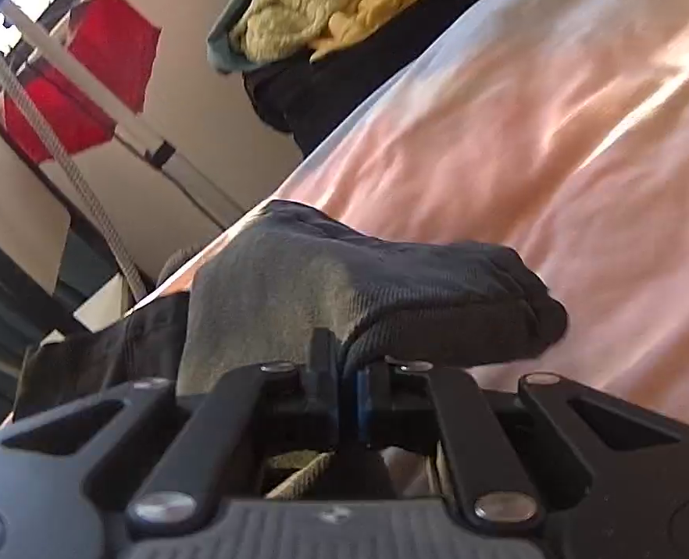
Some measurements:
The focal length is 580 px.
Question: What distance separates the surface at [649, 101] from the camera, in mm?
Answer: It's roughly 290 millimetres from the lens.

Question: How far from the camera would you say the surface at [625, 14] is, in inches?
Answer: Maybe 12.8 inches.

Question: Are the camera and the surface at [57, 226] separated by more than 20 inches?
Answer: yes

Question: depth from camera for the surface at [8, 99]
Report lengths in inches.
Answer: Depth: 40.5 inches.

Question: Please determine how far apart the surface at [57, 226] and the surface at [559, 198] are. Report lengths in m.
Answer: Best guess: 0.995 metres.

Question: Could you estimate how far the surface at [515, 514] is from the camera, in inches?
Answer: About 2.3 inches.

